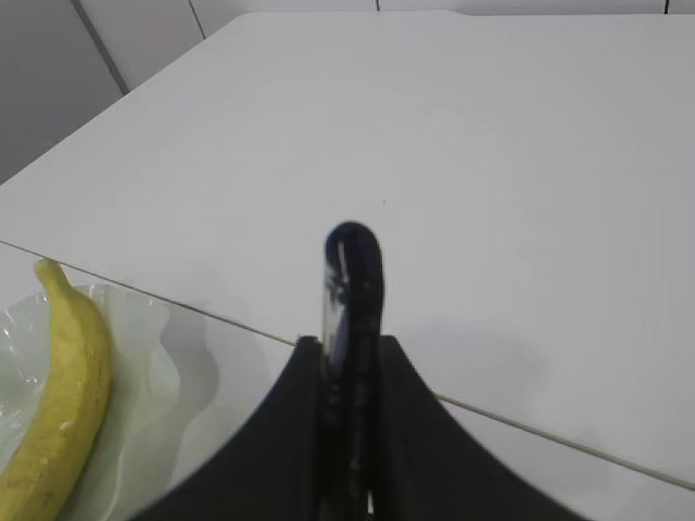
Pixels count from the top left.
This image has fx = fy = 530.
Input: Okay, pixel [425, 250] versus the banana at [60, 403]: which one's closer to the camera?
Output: The banana at [60, 403].
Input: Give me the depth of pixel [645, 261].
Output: 15.2 inches.
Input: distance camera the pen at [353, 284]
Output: 3.3 inches.
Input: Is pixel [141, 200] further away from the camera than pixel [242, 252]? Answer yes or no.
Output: Yes.
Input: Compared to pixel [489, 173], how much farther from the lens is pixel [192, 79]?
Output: 13.8 inches.
